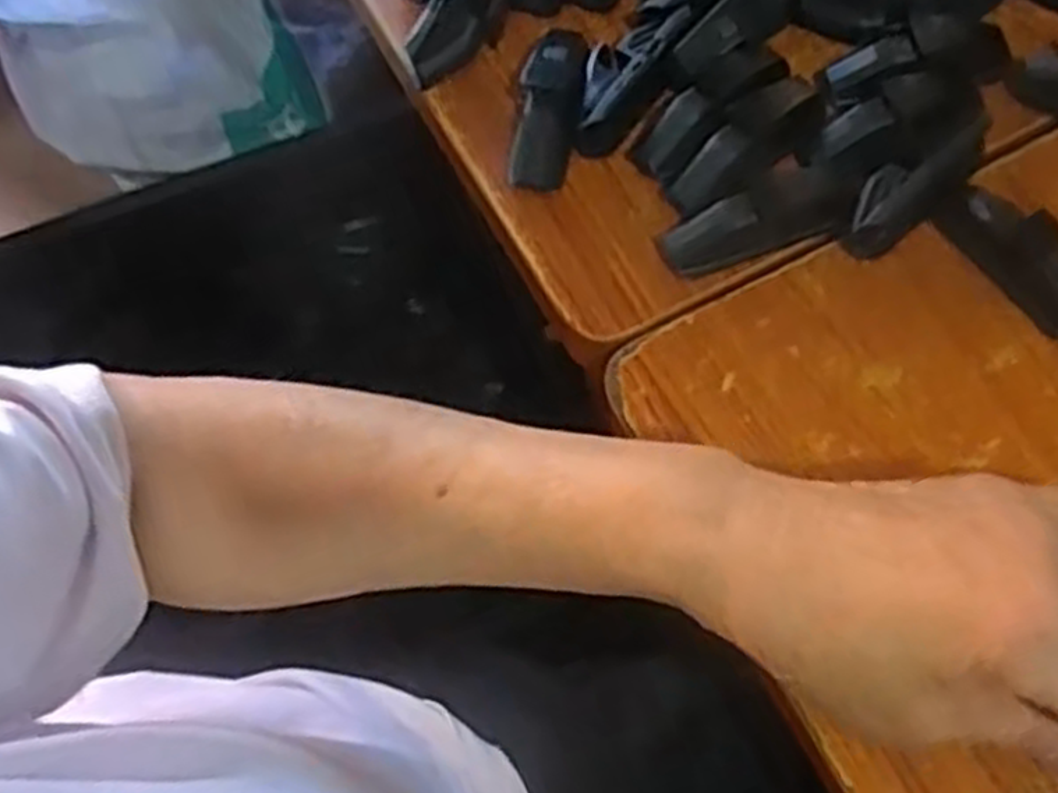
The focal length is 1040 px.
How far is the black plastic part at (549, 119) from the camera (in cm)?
39.7
